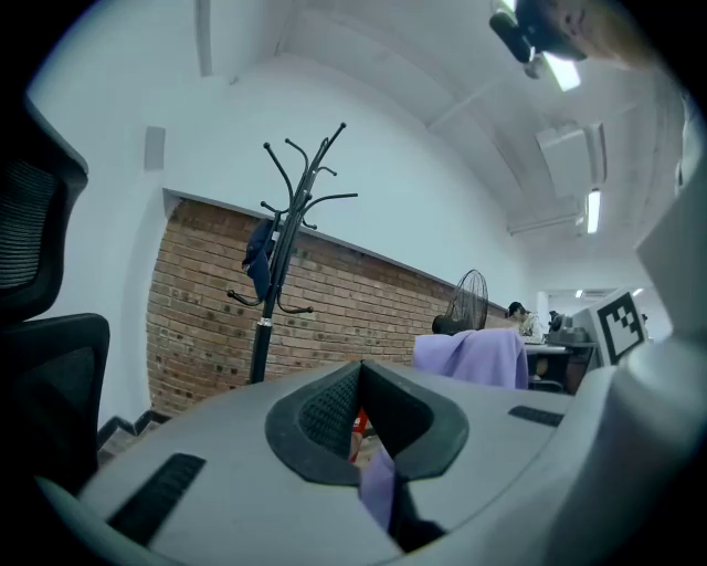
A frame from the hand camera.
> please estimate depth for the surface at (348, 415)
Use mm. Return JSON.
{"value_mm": 87}
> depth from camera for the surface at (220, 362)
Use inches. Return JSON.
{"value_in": 28.1}
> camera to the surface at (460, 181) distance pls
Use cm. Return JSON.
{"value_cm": 153.5}
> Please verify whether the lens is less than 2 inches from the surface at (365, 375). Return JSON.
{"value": false}
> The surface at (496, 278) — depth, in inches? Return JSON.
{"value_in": 72.2}
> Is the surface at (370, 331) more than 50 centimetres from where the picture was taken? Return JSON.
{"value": true}
